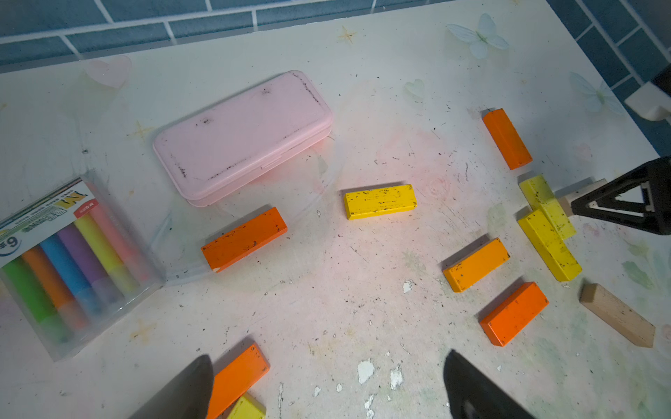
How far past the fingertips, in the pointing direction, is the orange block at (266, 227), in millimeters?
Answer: 169
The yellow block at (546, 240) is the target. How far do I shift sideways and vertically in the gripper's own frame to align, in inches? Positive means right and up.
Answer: (11.3, -2.8)
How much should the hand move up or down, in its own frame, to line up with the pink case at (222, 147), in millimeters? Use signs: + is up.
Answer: 40
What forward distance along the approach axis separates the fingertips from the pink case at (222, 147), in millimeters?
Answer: 206
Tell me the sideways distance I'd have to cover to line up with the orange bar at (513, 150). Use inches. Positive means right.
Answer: 10.6
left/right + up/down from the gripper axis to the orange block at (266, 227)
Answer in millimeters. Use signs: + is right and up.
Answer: (-69, -35)
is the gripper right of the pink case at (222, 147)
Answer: Yes.
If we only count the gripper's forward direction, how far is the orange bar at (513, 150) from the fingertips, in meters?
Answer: 0.285
